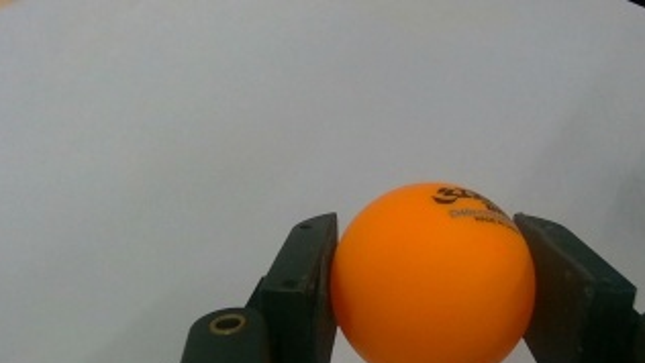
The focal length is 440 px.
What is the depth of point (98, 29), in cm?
24.4
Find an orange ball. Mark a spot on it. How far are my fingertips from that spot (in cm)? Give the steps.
Where the fingertips would meet: at (417, 274), depth ~ 11.4 cm
Orange ball: at (431, 266), depth ~ 8.1 cm
Forward = object depth - fingertip depth = 8.1 - 11.4 = -3.3 cm
Right of the fingertips ~ 0.0 cm
Down from the fingertips ~ -0.4 cm
Straight-line distance = sqrt(forward**2 + right**2 + down**2) = sqrt((-3.3)**2 + 0.0**2 + (-0.4)**2) = 3.3 cm
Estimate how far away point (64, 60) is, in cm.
22.9
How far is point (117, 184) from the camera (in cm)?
19.4
